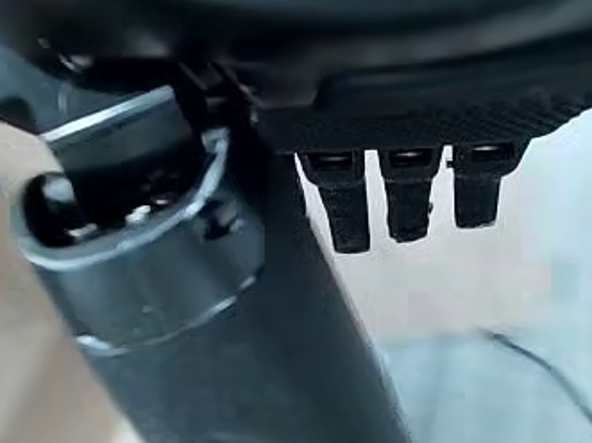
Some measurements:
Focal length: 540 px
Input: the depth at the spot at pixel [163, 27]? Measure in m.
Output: Close to 0.050 metres.
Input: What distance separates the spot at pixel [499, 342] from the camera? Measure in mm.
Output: Estimated at 602 millimetres.
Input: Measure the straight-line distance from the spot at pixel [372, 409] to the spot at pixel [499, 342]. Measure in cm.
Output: They're about 57.6 centimetres apart.
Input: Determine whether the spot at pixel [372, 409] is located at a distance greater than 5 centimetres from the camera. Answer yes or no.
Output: yes
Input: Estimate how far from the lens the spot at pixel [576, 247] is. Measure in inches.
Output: Maybe 25.1 inches.
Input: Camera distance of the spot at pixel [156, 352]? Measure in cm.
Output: The camera is 6.5 centimetres from the spot at pixel [156, 352].
